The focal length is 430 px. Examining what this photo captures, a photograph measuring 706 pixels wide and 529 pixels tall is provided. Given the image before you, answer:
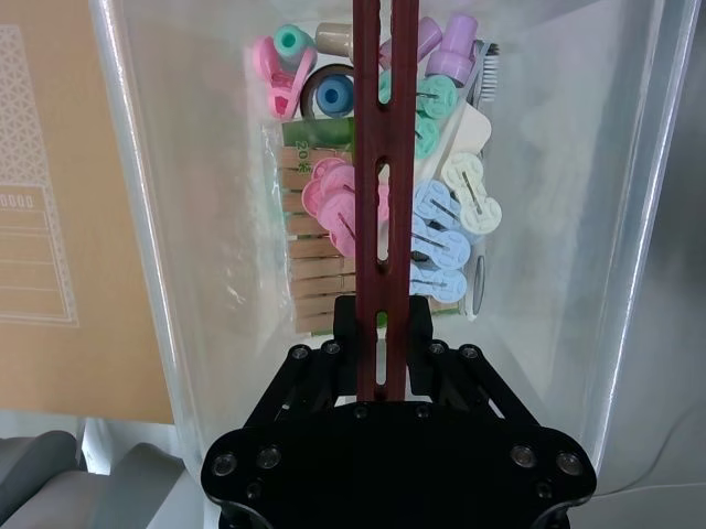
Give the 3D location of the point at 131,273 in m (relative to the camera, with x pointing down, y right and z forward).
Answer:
(0.010, -0.251, 0.493)

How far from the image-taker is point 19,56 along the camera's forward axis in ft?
1.39

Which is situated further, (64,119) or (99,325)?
(99,325)

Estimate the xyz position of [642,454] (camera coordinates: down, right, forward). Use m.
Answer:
(0.460, 0.707, 1.039)

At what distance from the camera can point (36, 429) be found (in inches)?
25.26

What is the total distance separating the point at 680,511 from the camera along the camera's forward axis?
1.07m

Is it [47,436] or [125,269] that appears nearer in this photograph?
[125,269]

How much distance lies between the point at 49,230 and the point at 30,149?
0.09m

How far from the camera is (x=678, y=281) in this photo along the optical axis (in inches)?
36.14

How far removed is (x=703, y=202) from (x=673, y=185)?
0.229ft

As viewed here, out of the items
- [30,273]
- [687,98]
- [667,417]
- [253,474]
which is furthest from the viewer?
[667,417]

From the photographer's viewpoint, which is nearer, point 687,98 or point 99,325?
point 99,325

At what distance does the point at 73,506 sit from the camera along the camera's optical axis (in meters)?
0.56

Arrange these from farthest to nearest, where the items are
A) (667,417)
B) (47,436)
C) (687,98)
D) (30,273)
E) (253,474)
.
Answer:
(667,417)
(687,98)
(47,436)
(30,273)
(253,474)

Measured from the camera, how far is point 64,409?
563 mm

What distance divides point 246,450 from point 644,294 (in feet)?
3.47

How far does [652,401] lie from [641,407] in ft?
0.09

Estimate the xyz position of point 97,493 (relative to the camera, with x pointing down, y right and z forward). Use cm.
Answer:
(30.9, -34.2, 57.9)

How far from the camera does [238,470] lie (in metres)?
0.11

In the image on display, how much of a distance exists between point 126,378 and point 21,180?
25.8 cm

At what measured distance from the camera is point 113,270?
19.46 inches

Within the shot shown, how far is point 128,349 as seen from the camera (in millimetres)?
525

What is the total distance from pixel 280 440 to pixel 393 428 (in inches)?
1.20
